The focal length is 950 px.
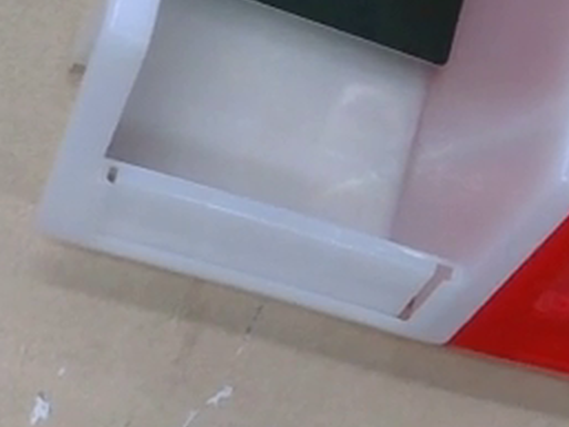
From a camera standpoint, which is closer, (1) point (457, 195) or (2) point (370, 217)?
(1) point (457, 195)

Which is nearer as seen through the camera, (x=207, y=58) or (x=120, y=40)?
(x=120, y=40)

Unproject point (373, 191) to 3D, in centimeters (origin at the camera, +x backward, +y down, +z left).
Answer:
(-30.2, -0.6, -2.6)

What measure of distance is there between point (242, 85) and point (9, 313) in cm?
9.6

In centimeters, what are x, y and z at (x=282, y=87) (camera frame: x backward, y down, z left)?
(-29.5, -3.7, 0.2)

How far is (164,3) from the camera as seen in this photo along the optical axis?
0.283 meters

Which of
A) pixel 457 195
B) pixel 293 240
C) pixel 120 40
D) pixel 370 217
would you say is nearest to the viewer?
pixel 120 40

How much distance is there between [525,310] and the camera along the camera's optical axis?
266mm

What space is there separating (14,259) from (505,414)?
16.4 cm

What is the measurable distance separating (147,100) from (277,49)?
0.043m

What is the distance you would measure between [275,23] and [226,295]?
0.270 ft

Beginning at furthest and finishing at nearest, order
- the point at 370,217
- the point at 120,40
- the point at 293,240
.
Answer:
the point at 370,217 > the point at 293,240 > the point at 120,40

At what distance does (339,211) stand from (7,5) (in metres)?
0.115

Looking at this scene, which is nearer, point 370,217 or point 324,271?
point 324,271

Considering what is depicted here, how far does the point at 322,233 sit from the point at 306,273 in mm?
12

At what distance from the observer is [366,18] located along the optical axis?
29.4 centimetres

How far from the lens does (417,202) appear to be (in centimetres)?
29.3

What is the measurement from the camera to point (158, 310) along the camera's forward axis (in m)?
0.278

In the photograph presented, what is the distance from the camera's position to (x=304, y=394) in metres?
0.292

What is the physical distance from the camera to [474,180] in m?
0.266

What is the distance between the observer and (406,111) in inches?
12.11

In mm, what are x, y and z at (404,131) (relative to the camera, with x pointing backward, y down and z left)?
(-307, -24, -35)

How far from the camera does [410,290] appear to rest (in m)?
0.261
